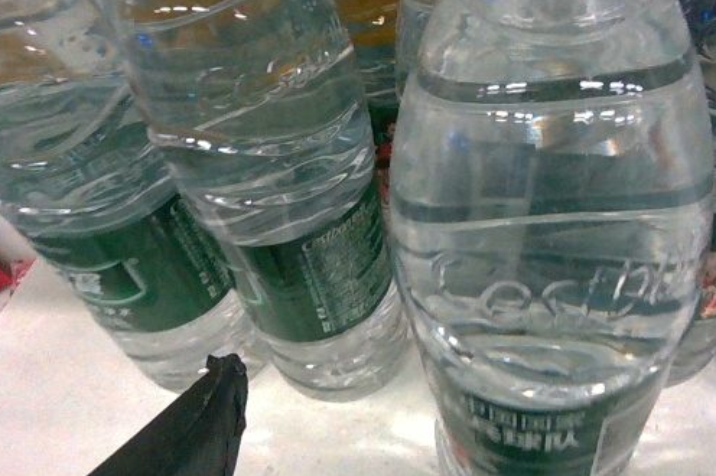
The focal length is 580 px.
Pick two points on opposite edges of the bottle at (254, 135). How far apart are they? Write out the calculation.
Physical size ≈ 5.6 cm
Opposite edges: (166, 161), (364, 104)
Size in pixels = sqrt((364 - 166)^2 + (161 - 104)^2) = 206 px
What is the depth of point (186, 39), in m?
0.13
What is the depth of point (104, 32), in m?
0.15
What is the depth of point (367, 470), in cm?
23.4
